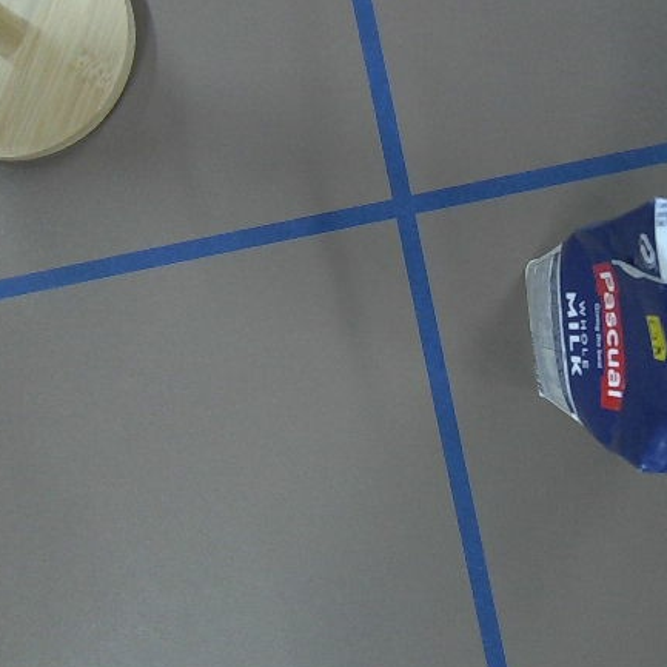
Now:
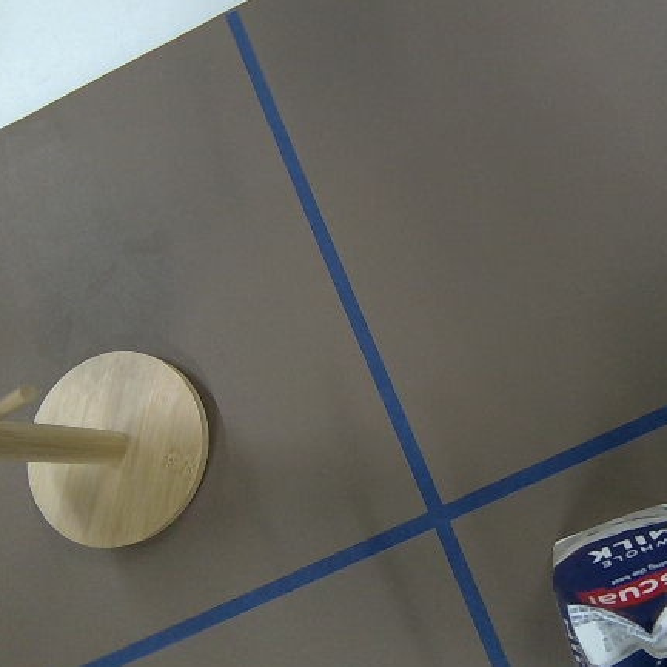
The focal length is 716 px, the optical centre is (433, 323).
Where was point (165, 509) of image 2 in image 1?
[66, 124]
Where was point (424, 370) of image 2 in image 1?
[423, 31]
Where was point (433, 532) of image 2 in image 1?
[393, 222]
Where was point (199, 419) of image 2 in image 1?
[125, 21]
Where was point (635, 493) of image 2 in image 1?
hidden
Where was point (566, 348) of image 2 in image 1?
[597, 46]
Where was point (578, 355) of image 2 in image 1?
[609, 56]
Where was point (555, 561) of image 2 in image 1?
[527, 278]
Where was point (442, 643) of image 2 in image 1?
[379, 343]
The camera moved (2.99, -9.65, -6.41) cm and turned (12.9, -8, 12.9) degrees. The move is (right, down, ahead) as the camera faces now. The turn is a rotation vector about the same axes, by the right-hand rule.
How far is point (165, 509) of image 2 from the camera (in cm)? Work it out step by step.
Match in image 1: (66, 124)
Lens distortion: small
Corrected for the turn = (66, 124) rotated by (-12.9, 8, -12.9) degrees = (176, 364)
Disparity in y = 364 − 509 = -145 px
Pixels from centre = 364 − 323 = 41 px
Depth = (focal length × move down − pixels from centre × move ahead) ÷ disparity = (716 × (-9.65) − 41 × (-6.41)) ÷ (-145) = (-6909.4 − (-262.81)) ÷ (-145) = -6646.59 ÷ (-145) = 45.8 cm
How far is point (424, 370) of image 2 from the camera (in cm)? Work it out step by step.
Match in image 1: (423, 31)
Lens distortion: small
Corrected for the turn = (423, 31) rotated by (-12.9, 8, -12.9) degrees = (477, 202)
Disparity in y = 202 − 370 = -168 px
Pixels from centre = 202 − 323 = -121 px
Depth = (focal length × move down − pixels from centre × move ahead) ÷ disparity = (716 × (-9.65) − (-121) × (-6.41)) ÷ (-168) = (-6909.4 − 775.61) ÷ (-168) = -7685.01 ÷ (-168) = 45.7 cm
